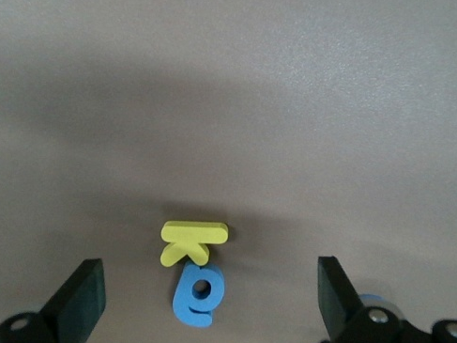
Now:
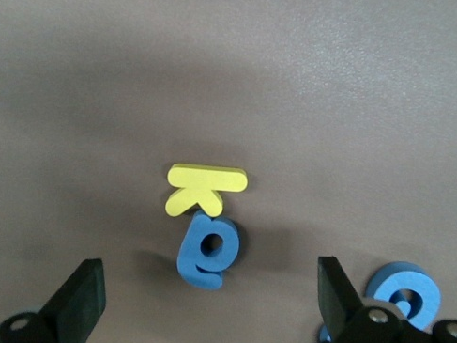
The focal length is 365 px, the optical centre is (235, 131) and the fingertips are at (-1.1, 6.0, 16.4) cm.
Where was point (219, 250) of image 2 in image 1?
[208, 293]
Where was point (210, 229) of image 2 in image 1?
[199, 276]
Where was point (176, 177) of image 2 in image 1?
[168, 233]
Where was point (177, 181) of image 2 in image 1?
[169, 237]
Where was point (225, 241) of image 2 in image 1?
[213, 286]
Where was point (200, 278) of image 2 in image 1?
[193, 318]
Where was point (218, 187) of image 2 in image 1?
[203, 241]
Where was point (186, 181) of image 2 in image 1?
[176, 237]
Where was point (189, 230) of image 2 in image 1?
[181, 278]
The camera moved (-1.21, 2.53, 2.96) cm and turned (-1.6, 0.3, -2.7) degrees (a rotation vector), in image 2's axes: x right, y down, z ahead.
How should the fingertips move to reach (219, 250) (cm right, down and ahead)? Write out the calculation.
Match in image 1: (208, 293)
Lens distortion: small
With the camera's turn undone = (208, 293) rotated by (1.6, -0.3, 2.7) degrees = (199, 280)
Disparity in y = 280 − 250 = 30 px
Pixels from centre = 280 − 131 = 149 px
Depth = (focal length × move down − pixels from centre × move ahead) / disparity = (365 × 2.53 − 149 × 2.96) / 30 = (923.45 − 441.04) / 30 = 482.41 / 30 = 16.1 cm
Right of the camera = (x − centre x) × depth / focal length = (219 − 235) × 16.1 / 365 = -0.7 cm
Down from the camera = (y − centre y) × depth / focal length = (250 − 131) × 16.1 / 365 = 5.2 cm
Offset = (right, down, depth) − fingertips = (-0.7, 5.2, 16.1) − (-1.1, 6.0, 16.4) = (0.4, -0.8, -0.3) cm
Between the fingers? yes
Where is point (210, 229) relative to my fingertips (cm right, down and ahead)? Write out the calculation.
Match in image 1: (199, 276)
Lens distortion: small
With the camera's turn undone = (199, 276) rotated by (1.6, -0.3, 2.7) degrees = (191, 263)
Disparity in y = 263 − 229 = 34 px
Pixels from centre = 263 − 131 = 132 px
Depth = (focal length × move down − pixels from centre × move ahead) / disparity = (365 × 2.53 − 132 × 2.96) / 34 = (923.45 − 390.72) / 34 = 532.73 / 34 = 15.7 cm
Right of the camera = (x − centre x) × depth / focal length = (210 − 235) × 15.7 / 365 = -1.1 cm
Down from the camera = (y − centre y) × depth / focal length = (229 − 131) × 15.7 / 365 = 4.2 cm
Offset = (right, down, depth) − fingertips = (-1.1, 4.2, 15.7) − (-1.1, 6.0, 16.4) = (0.0, -1.8, -0.7) cm
Between the fingers? no
